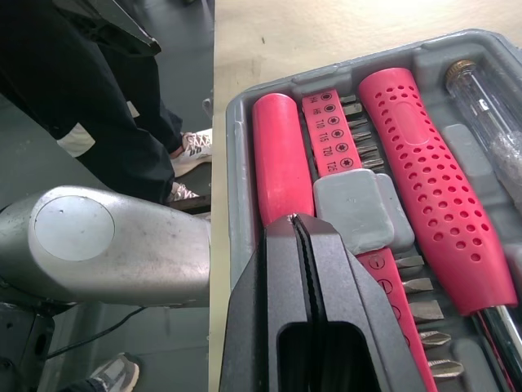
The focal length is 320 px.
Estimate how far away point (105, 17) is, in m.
0.126
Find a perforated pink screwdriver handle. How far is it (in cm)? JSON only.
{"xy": [455, 234], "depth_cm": 9.7}
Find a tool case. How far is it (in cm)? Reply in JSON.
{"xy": [428, 59], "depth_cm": 13.7}
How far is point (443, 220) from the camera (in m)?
0.099
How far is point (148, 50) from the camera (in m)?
0.133
